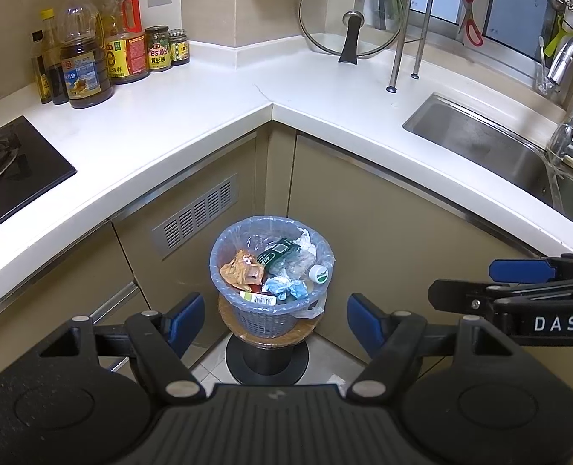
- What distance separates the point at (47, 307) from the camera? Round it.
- 0.37 meters
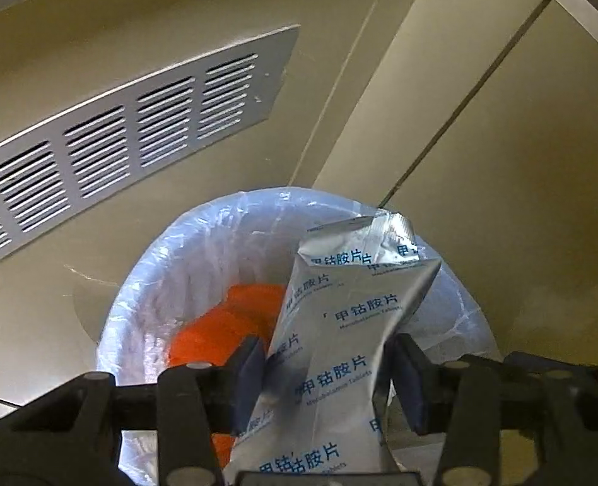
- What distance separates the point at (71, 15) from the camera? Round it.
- 0.13 meters
